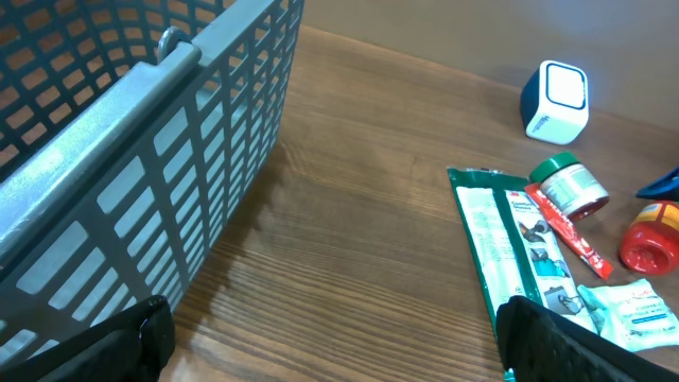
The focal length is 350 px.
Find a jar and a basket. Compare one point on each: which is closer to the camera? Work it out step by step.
Jar: pixel (571, 187), depth: about 47.0 cm
Basket: pixel (180, 106), depth: about 16.8 cm
Comparison: 16.8 < 47.0
Closer to the camera: basket
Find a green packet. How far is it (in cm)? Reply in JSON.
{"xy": [522, 268], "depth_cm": 42.4}
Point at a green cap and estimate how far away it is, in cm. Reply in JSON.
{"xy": [562, 159], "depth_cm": 49.7}
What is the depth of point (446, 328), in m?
0.378
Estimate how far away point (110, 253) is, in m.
0.171
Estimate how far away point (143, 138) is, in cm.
15.0
